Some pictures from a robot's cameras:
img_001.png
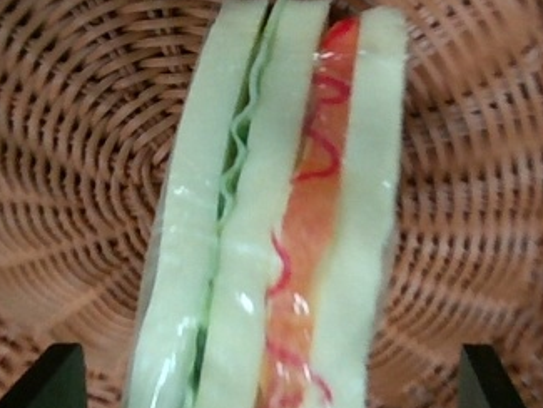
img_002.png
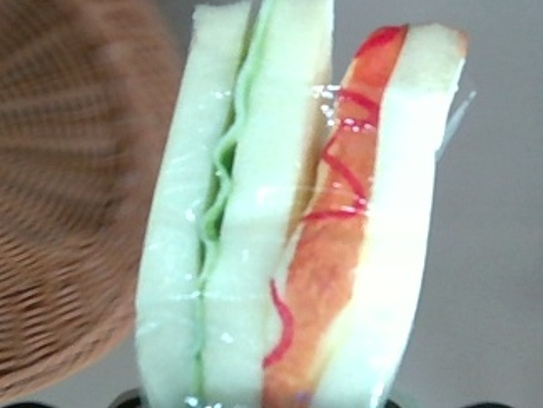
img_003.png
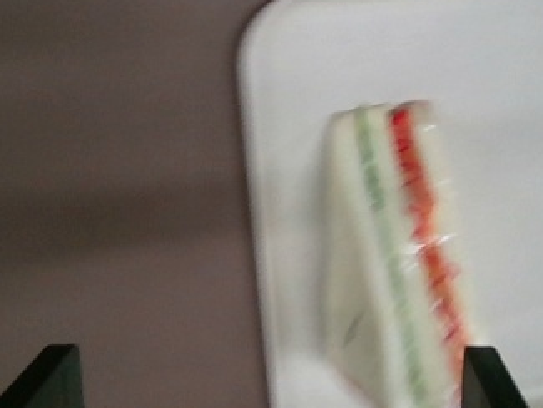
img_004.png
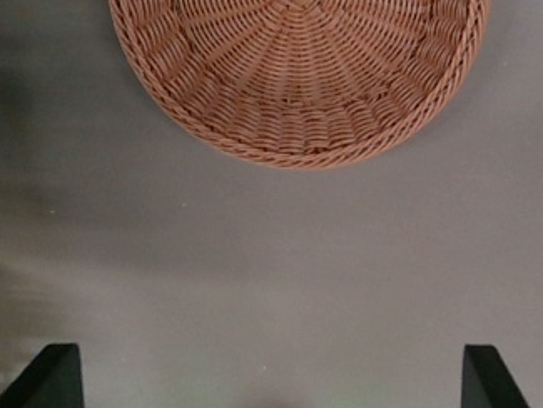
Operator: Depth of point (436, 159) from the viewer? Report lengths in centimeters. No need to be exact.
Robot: 58
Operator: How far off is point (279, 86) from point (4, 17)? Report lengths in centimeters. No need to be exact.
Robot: 25
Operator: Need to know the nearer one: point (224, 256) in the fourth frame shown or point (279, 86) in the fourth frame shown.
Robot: point (279, 86) in the fourth frame shown
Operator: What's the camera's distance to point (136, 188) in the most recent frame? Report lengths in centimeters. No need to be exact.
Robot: 64
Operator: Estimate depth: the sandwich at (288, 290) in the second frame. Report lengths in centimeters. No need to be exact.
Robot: 10
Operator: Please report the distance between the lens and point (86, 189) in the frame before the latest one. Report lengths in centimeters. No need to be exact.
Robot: 31
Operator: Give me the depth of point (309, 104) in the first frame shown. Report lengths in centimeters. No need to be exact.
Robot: 14
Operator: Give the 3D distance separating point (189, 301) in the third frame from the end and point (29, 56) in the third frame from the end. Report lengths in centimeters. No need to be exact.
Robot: 25
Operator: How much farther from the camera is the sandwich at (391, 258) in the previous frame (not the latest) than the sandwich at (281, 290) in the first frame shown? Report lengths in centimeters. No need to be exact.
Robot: 19
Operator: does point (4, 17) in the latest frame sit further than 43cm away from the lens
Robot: yes
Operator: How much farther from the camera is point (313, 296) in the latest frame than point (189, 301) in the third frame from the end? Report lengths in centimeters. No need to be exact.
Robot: 57
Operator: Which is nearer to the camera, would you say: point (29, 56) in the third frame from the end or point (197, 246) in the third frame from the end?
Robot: point (197, 246) in the third frame from the end
